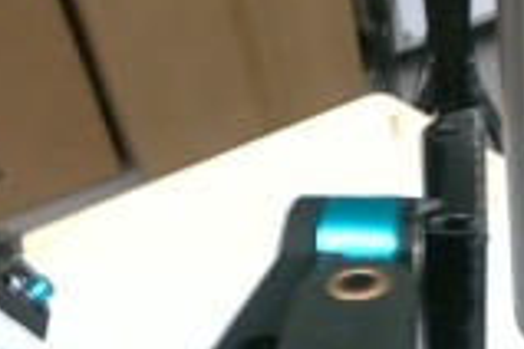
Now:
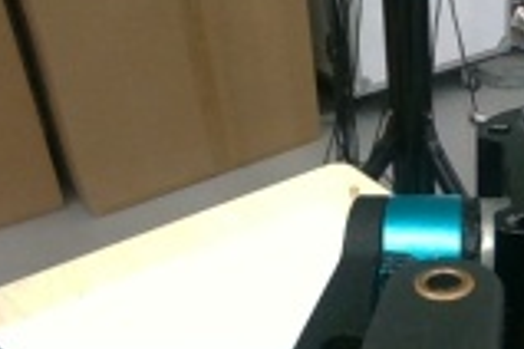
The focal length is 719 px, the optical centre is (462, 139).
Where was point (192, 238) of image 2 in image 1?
[233, 169]
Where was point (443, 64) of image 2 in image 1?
[480, 15]
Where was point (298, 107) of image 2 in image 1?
[341, 66]
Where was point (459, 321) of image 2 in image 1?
on the gripper
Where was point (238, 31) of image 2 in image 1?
out of view
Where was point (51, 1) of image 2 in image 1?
out of view
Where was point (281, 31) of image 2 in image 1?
out of view
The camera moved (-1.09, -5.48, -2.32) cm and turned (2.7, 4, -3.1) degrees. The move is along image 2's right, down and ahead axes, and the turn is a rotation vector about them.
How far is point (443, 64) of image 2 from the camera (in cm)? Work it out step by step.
Same point in image 1: (480, 15)
Lens distortion: small
Corrected for the turn = (480, 15) rotated by (-2.7, -4, 3.1) degrees = (436, 49)
Disparity in y = 49 − 64 = -15 px
Pixels from centre = 49 − 139 = -90 px
Depth = (focal length × move down − pixels from centre × move ahead) / disparity = (719 × (-5.48) − (-90) × (-2.32)) / (-15) = (-3940.12 − 208.8) / (-15) = -4148.92 / (-15) = 276.6 cm
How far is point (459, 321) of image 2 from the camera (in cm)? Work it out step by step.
Same point in image 1: it moves with the camera, so can't triangulate
Depth ≈ 6.5 cm
